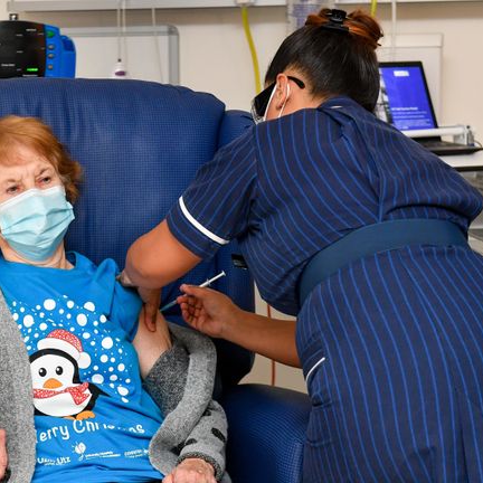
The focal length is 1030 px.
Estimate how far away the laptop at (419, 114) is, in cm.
310.5
